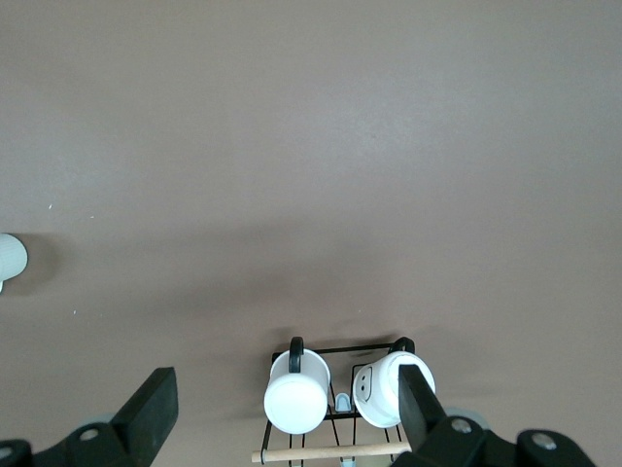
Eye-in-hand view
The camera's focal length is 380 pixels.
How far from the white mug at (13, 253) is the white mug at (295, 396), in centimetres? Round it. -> 51 centimetres
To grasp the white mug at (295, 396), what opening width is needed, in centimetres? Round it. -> 8 centimetres
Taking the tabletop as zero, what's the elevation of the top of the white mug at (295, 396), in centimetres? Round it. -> 16 centimetres
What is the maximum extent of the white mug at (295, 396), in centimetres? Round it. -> 12 centimetres
